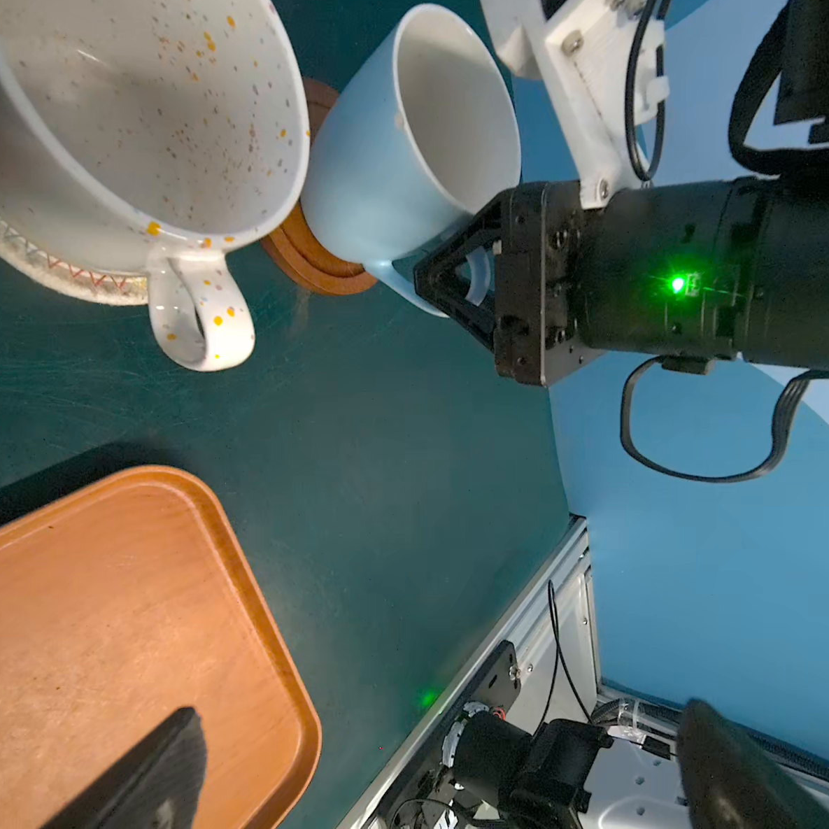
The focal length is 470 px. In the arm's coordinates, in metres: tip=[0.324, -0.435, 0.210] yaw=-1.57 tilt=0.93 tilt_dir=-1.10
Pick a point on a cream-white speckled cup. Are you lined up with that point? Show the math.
Cream-white speckled cup: pixel (119, 128)
Spot straight below the gripper: (114, 542)
Error right in the picture ≈ 0.008 m
Error up in the picture ≈ 0.167 m
Picture right, in the arm's axes = (cos(yaw), sin(yaw)) = (cos(-1.57), sin(-1.57)) = (0.001, -1.000)
Picture up, in the arm's axes = (-sin(yaw), cos(yaw)) = (1.000, 0.001)
Move = error right · picture right + error up · picture up = 0.008 · (0.001, -1.000) + 0.167 · (1.000, 0.001) = (0.167, -0.008) m
New position = tip + move = (0.324, -0.435) + (0.167, -0.008) = (0.491, -0.443) m
Length of the move = √(0.167² + (-0.008)²) = 0.167 m
Lined up (within 0.02 m)? 0.167 ≥ 0.02, so no
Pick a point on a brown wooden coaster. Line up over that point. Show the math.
Brown wooden coaster: pixel (319, 270)
Spot straight below the gripper: (114, 542)
Error right in the picture ≈ 0.109 m
Error up in the picture ≈ 0.132 m
Picture right, in the arm's axes = (cos(yaw), sin(yaw)) = (cos(-1.57), sin(-1.57)) = (0.001, -1.000)
Picture up, in the arm's axes = (-sin(yaw), cos(yaw)) = (1.000, 0.001)
Move = error right · picture right + error up · picture up = 0.109 · (0.001, -1.000) + 0.132 · (1.000, 0.001) = (0.132, -0.109) m
New position = tip + move = (0.324, -0.435) + (0.132, -0.109) = (0.456, -0.544) m
Length of the move = √(0.132² + (-0.109)²) = 0.171 m
Lined up to begin with (within 0.02 m)? 0.171 ≥ 0.02, so no
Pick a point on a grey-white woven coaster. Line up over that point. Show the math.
Grey-white woven coaster: pixel (18, 243)
Spot straight below the gripper: (114, 542)
Error right in the picture ≈ -0.027 m
Error up in the picture ≈ 0.116 m
Picture right, in the arm's axes = (cos(yaw), sin(yaw)) = (cos(-1.57), sin(-1.57)) = (0.001, -1.000)
Picture up, in the arm's axes = (-sin(yaw), cos(yaw)) = (1.000, 0.001)
Move = error right · picture right + error up · picture up = -0.027 · (0.001, -1.000) + 0.116 · (1.000, 0.001) = (0.116, 0.027) m
New position = tip + move = (0.324, -0.435) + (0.116, 0.027) = (0.440, -0.408) m
Length of the move = √(0.116² + 0.027²) = 0.119 m
Lined up to begin with (within 0.02 m)? 0.119 ≥ 0.02, so no
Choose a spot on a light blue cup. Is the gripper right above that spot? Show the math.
Light blue cup: pixel (396, 156)
Spot straight below the gripper: (114, 542)
Error right in the picture ≈ 0.082 m
Error up in the picture ≈ 0.156 m
Picture right, in the arm's axes = (cos(yaw), sin(yaw)) = (cos(-1.57), sin(-1.57)) = (0.001, -1.000)
Picture up, in the arm's axes = (-sin(yaw), cos(yaw)) = (1.000, 0.001)
Move = error right · picture right + error up · picture up = 0.082 · (0.001, -1.000) + 0.156 · (1.000, 0.001) = (0.156, -0.082) m
New position = tip + move = (0.324, -0.435) + (0.156, -0.082) = (0.480, -0.517) m
Length of the move = √(0.156² + (-0.082)²) = 0.176 m
Lined up (within 0.02 m)? 0.176 ≥ 0.02, so no
